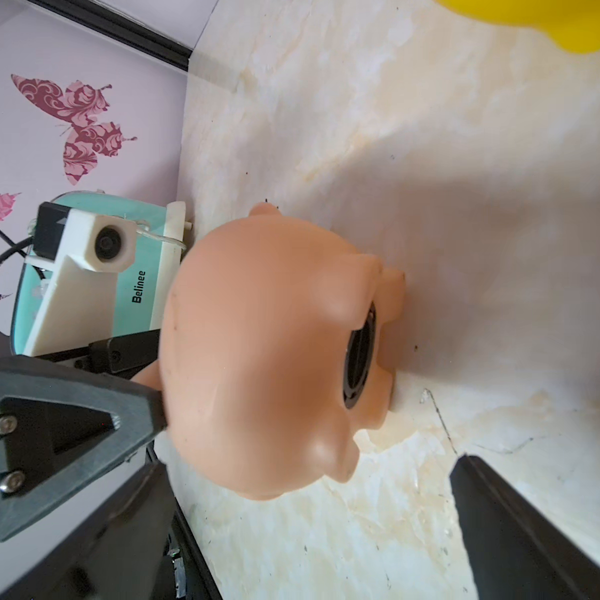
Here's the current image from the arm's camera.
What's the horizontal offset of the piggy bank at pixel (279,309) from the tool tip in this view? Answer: About 0.012 m left, I think.
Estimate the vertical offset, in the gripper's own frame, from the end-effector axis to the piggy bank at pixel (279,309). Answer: You'd move 0.031 m up.
